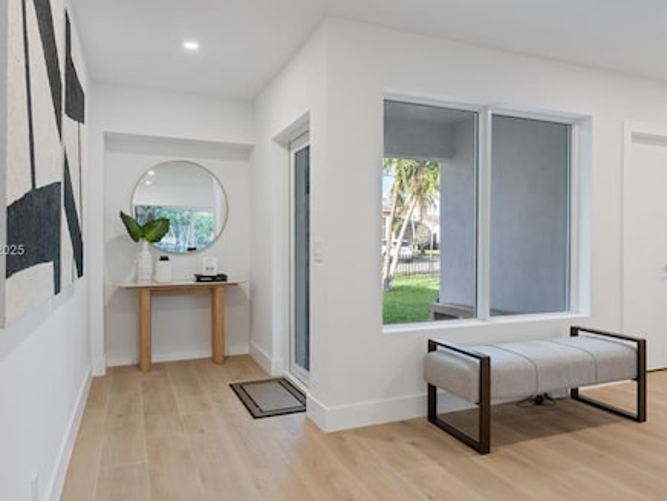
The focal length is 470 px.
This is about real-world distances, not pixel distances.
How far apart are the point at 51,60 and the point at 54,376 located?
1.37m

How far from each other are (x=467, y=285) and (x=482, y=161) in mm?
948

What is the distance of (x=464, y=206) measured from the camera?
361cm

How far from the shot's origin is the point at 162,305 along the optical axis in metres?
4.61

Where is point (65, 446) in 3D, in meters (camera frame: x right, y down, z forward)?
(-1.36, 0.99, 2.32)

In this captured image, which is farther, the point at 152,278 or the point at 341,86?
the point at 152,278

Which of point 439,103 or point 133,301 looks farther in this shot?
point 133,301

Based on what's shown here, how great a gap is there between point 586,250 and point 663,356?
1.50 metres

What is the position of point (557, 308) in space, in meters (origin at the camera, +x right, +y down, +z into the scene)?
(1.84, 0.48, 3.91)

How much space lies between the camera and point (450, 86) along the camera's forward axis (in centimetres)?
330

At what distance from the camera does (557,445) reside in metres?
2.80

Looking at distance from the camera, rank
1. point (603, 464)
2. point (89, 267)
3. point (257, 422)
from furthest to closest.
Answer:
point (89, 267) > point (257, 422) > point (603, 464)

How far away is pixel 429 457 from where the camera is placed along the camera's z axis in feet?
8.52

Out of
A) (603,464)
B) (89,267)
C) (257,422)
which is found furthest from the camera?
(89,267)

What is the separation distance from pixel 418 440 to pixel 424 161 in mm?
1936

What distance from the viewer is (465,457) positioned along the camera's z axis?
8.54ft

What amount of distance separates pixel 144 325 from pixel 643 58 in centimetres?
471

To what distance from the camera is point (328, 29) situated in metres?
2.93

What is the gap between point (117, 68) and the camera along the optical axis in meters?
3.76

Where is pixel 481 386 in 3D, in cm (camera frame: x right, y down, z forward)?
(83, 77, 267)

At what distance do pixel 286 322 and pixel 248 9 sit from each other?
2.54 meters

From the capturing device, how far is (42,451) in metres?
1.80
